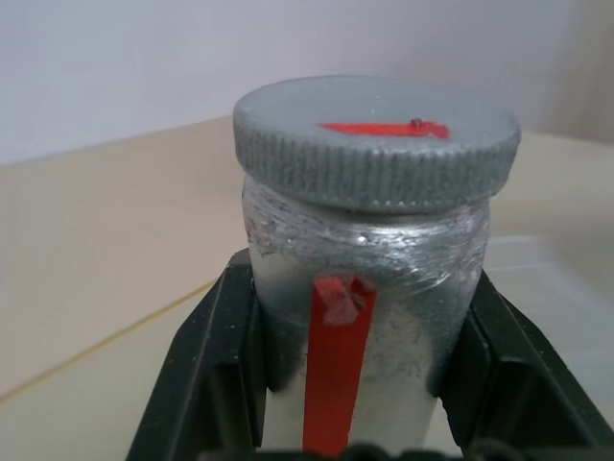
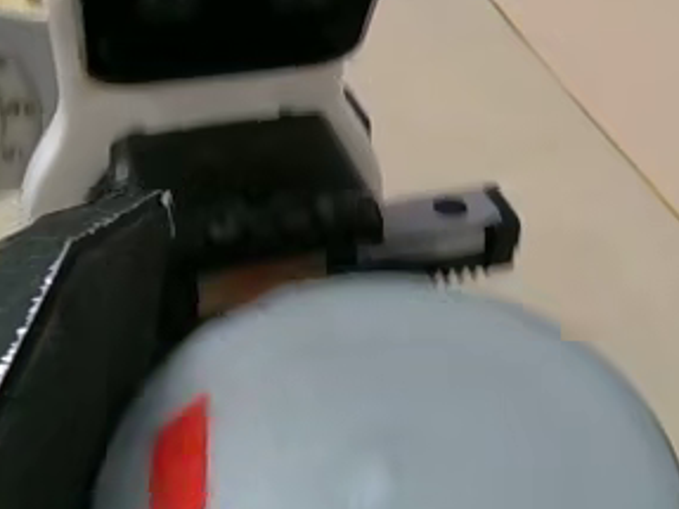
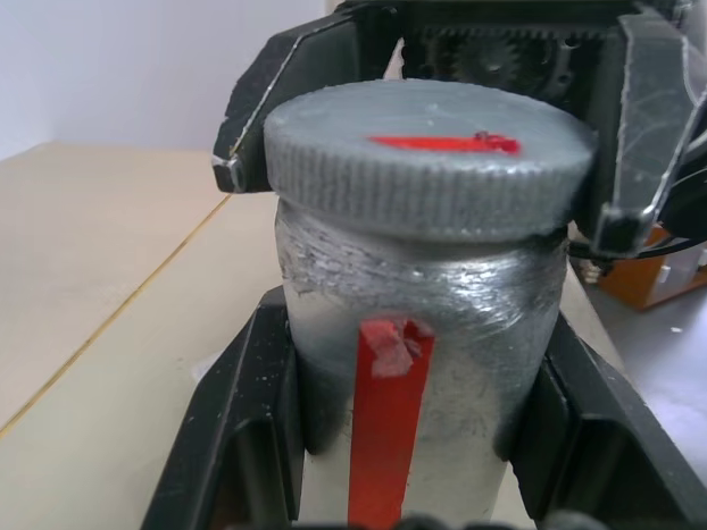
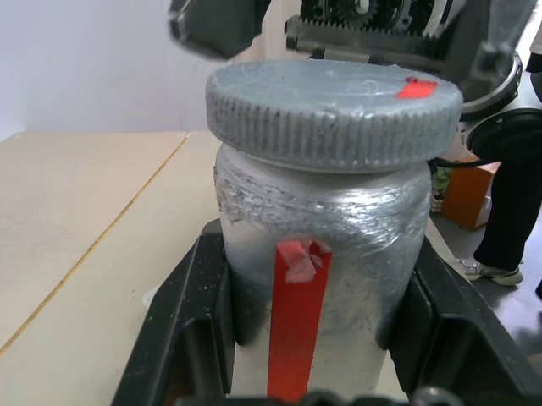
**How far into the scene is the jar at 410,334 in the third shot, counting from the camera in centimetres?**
5.7 centimetres.

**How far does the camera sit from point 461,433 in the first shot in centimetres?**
6.8 centimetres.

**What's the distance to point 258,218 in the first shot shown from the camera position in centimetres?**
6.1 centimetres.

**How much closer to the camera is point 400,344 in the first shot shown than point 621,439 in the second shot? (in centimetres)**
2.1 centimetres.

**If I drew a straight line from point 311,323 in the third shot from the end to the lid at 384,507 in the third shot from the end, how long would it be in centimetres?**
2.2 centimetres.

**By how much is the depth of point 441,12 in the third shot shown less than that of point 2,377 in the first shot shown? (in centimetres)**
9.9 centimetres.

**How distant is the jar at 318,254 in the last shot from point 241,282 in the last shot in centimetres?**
1.9 centimetres.

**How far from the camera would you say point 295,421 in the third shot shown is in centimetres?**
7.0 centimetres.

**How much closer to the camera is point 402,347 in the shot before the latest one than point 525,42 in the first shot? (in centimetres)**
74.4 centimetres.

